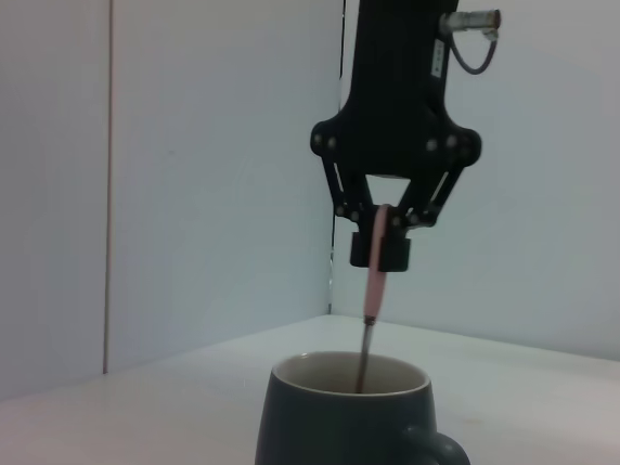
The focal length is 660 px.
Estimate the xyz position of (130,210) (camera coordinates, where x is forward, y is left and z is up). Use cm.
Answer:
(63.4, 17.1, 2.1)

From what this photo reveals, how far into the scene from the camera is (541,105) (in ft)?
2.69

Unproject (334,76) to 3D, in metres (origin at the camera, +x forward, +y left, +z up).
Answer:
(0.946, -0.035, 0.223)

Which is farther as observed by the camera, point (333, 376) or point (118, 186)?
point (118, 186)

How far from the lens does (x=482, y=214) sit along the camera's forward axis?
0.86 m

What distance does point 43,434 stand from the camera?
47.7 cm

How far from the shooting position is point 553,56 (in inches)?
31.88

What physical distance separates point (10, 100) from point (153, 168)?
15.8cm

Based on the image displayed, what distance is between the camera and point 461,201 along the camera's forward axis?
87.6 centimetres

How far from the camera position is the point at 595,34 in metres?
0.79

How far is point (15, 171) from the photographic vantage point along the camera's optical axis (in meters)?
0.53

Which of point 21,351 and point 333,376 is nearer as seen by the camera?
point 333,376

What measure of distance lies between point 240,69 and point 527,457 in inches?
19.98

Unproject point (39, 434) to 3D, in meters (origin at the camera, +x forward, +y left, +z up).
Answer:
(0.477, 0.193, -0.144)

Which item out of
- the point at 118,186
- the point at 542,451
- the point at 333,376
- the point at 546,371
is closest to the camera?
the point at 333,376

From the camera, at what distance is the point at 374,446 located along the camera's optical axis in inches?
11.30

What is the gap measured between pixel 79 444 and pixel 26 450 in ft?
0.11

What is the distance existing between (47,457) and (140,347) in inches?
8.85

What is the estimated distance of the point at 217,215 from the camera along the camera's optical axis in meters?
0.74

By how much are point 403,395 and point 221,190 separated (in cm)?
48.7

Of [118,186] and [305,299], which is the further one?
[305,299]

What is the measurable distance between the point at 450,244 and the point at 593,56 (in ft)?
0.93

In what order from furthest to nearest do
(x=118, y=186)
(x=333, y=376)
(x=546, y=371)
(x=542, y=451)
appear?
(x=546, y=371)
(x=118, y=186)
(x=542, y=451)
(x=333, y=376)
